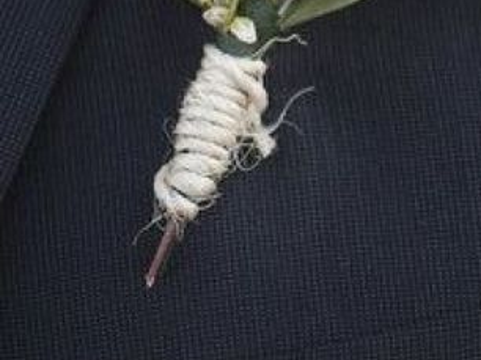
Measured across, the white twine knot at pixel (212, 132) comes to 1.6 centimetres.
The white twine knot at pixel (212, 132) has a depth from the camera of 34.2 centimetres.
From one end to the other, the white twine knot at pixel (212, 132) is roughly 3.0 centimetres.
